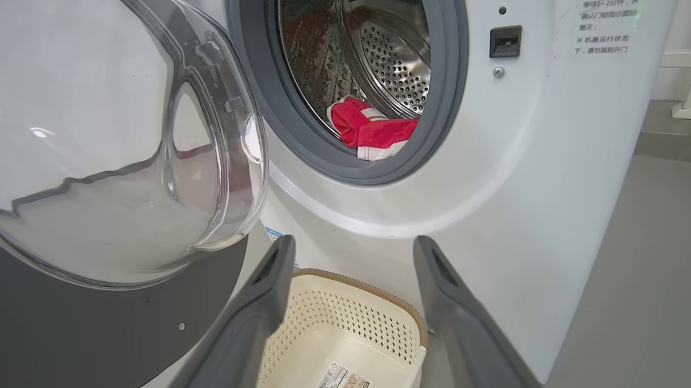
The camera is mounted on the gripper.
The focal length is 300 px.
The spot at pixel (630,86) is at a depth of 0.184 m.
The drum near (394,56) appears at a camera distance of 0.634 m.
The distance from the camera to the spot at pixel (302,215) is 0.559 m.
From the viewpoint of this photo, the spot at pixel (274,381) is 0.517 m away.
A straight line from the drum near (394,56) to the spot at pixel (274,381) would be 0.676 m long.
